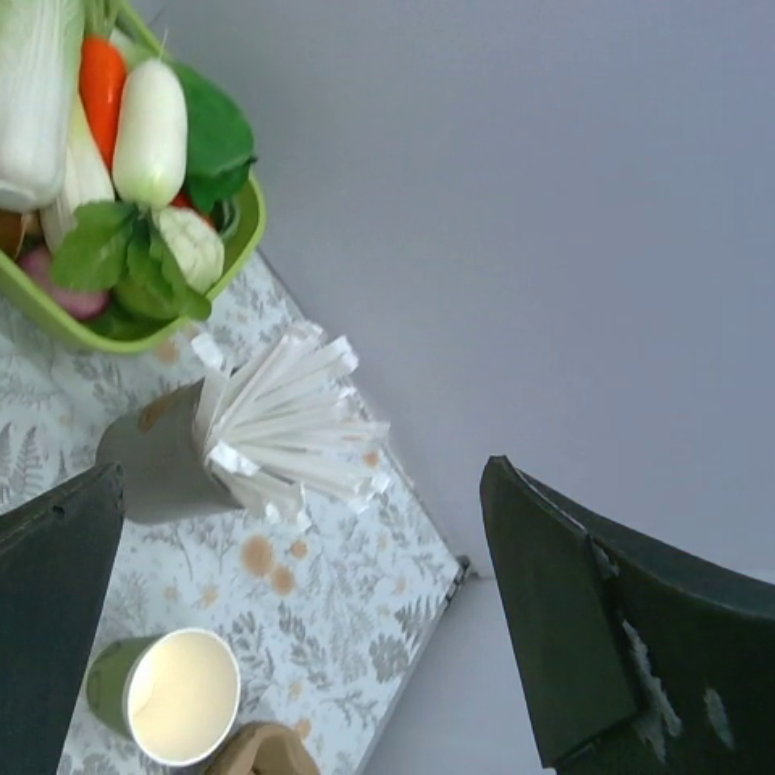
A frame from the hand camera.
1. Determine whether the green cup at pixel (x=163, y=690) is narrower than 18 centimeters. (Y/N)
Y
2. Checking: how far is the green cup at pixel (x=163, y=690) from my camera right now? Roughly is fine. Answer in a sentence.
From where the picture was taken, the green cup at pixel (x=163, y=690) is about 44 centimeters away.
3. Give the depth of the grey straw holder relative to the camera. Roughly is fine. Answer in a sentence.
The grey straw holder is at a depth of 48 centimeters.
